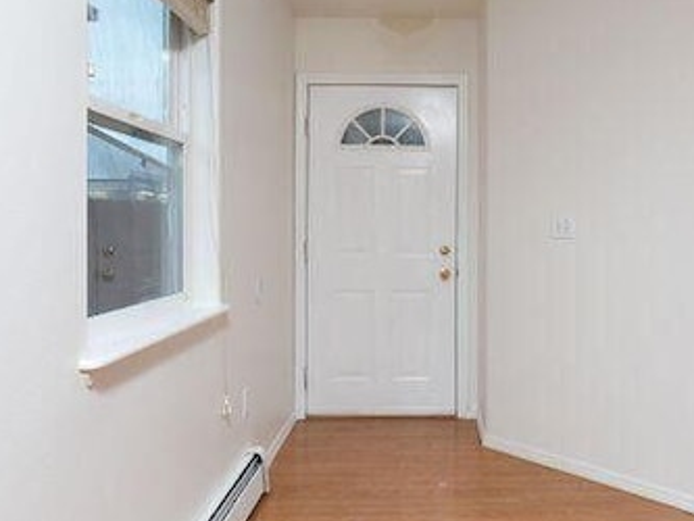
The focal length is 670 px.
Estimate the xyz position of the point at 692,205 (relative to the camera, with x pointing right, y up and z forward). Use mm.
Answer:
(1339, 212, 2435)

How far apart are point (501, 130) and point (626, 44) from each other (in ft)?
2.45

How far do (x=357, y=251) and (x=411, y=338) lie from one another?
604mm

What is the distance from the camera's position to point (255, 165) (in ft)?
9.73

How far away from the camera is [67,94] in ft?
4.66

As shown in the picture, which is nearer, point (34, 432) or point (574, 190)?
point (34, 432)

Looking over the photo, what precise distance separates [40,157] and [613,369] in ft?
7.58

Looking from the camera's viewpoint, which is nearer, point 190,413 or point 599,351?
point 190,413

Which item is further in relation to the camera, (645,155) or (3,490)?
(645,155)

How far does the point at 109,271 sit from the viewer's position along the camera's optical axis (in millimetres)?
1891

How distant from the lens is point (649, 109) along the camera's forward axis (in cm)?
257

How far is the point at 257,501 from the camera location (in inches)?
108

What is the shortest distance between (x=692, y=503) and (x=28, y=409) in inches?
91.1

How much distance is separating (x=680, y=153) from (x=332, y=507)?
1946mm

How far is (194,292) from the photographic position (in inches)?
94.6

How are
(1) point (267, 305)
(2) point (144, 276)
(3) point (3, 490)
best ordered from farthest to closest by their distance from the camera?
(1) point (267, 305) > (2) point (144, 276) > (3) point (3, 490)

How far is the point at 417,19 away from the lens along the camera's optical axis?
382 centimetres

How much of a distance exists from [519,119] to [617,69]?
21.9 inches

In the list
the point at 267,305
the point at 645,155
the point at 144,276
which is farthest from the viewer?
the point at 267,305

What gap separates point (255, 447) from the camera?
2927mm

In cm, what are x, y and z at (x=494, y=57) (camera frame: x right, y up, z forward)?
(74, 101, 325)

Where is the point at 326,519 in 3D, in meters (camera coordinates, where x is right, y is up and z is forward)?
(-0.06, -0.97, 2.59)

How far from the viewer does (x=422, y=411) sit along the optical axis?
396 centimetres
